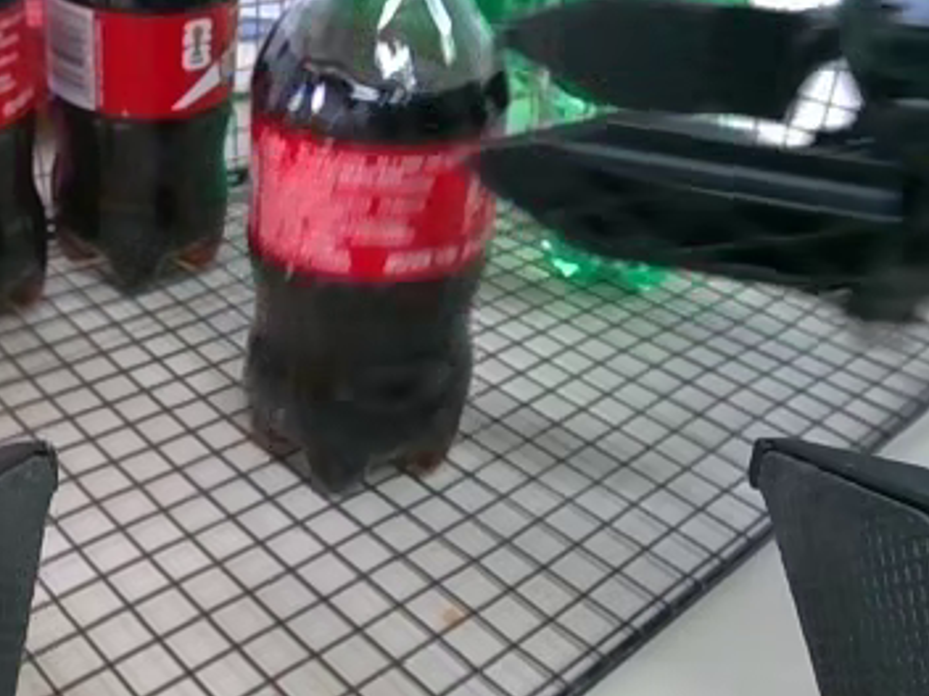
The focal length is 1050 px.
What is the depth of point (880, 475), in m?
0.085
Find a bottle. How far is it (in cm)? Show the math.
Position in the image: (378, 83)
Edges: (255, 154), (467, 158)
Size in pixels = √((467 − 255)² + (158 − 154)²) = 212 px
Actual size ≈ 4.8 cm
Distance from the camera = focal length × actual size / size in pixels = 1050 × 4.8 / 212 = 23.8 cm
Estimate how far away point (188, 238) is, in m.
0.349
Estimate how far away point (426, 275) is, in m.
0.235
